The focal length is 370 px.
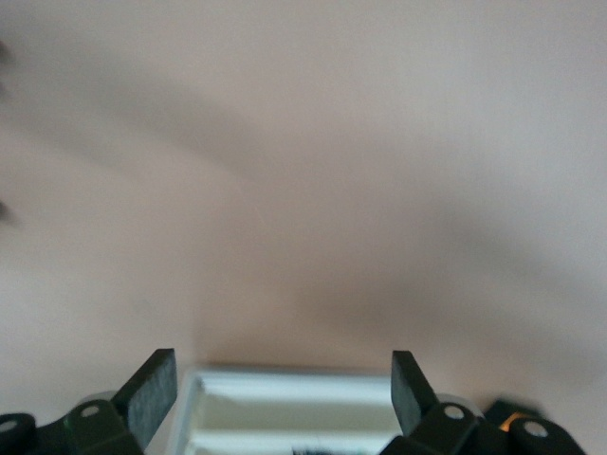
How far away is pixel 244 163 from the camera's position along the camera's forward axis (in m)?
0.33

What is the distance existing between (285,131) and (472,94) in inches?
6.28

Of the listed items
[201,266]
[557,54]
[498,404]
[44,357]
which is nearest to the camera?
[557,54]

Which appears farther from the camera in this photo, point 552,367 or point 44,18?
point 552,367

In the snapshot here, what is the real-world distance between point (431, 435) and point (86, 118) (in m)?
0.34

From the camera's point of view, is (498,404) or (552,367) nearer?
(552,367)

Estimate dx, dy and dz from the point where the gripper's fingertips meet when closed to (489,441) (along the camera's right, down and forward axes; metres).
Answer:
(0.060, -0.005, -0.065)

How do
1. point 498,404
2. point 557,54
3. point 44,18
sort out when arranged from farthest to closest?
point 498,404 > point 557,54 > point 44,18

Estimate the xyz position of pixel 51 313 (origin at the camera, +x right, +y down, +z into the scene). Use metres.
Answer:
(-0.283, 0.091, 0.404)

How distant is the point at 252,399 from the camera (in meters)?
0.44

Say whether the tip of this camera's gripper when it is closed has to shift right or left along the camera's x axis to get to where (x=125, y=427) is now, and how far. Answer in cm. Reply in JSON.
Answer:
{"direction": "left", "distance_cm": 4.0}

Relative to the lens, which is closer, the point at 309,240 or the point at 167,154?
the point at 167,154

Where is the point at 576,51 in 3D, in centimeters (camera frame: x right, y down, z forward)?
(21.6, -14.4, 29.2)

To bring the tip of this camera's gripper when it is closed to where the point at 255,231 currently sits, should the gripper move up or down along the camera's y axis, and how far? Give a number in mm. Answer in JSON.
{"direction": "up", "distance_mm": 62}

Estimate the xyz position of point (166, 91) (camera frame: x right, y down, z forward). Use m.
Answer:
(-0.114, -0.114, 0.297)

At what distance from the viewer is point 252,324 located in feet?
1.38

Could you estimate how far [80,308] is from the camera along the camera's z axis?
403 millimetres

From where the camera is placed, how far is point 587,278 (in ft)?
1.33

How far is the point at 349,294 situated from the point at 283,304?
0.07 meters

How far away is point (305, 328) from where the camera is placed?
1.400 ft

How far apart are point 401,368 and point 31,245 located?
386 millimetres

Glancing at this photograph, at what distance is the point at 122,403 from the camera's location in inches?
4.51

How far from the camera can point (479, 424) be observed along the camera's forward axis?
0.10 m

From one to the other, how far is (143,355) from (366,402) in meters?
0.28

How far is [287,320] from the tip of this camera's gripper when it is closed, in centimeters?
26.0

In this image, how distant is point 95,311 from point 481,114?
1.439ft

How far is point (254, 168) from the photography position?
0.33 m
